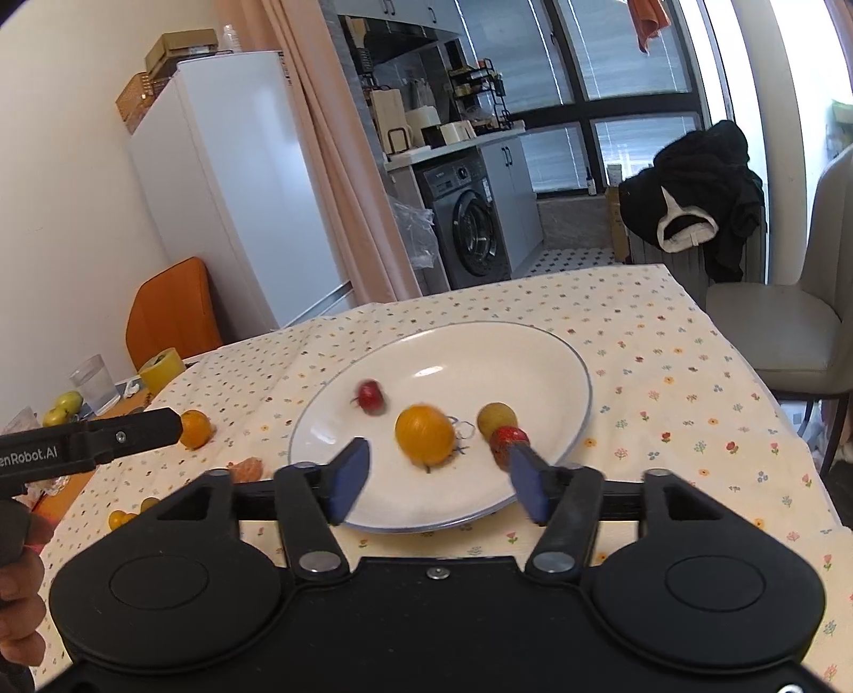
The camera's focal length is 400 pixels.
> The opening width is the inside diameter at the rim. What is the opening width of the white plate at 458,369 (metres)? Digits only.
0.189
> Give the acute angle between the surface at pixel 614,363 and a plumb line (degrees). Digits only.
90
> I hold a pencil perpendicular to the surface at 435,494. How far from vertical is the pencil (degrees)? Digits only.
0
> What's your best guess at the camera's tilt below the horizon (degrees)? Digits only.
26
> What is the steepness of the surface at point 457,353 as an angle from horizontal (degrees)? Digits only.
40
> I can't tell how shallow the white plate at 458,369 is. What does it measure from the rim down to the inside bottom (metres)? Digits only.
0.033
